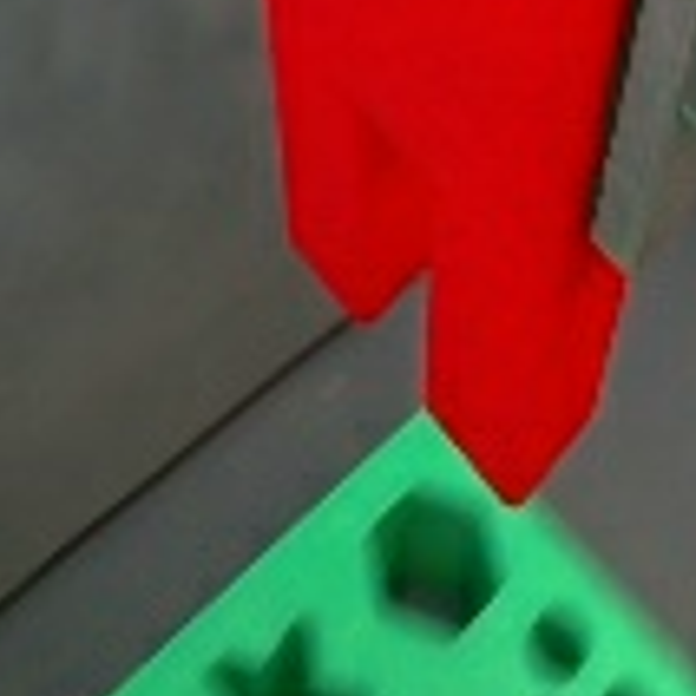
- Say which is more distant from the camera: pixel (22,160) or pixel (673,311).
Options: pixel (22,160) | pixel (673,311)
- pixel (673,311)
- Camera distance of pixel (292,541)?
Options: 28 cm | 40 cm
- 40 cm
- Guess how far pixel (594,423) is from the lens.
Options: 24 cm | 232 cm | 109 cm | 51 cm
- 51 cm
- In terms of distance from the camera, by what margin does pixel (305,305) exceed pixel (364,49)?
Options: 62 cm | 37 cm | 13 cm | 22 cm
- 37 cm
